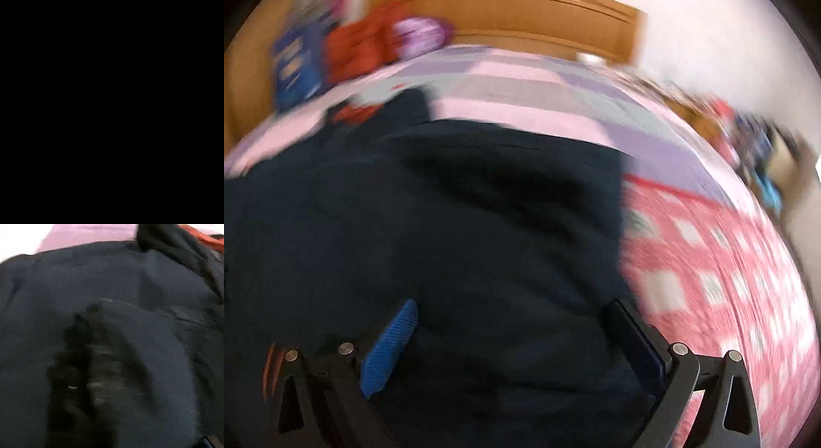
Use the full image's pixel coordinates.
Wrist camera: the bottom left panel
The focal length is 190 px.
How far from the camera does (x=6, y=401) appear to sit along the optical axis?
9.5 cm

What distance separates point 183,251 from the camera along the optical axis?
193 millimetres

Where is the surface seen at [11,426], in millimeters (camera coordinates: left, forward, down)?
(53, 88, 46)

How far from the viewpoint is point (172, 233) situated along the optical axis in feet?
0.65

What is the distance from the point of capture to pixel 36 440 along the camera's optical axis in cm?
8.6

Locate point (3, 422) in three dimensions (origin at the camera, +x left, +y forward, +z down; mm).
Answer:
(58, 89, 44)

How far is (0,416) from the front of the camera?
90 millimetres

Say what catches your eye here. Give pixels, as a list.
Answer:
- large dark garment (97, 345)

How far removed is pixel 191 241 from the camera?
0.641ft

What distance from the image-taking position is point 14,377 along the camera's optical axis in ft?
0.34

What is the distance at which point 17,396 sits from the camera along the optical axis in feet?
0.32
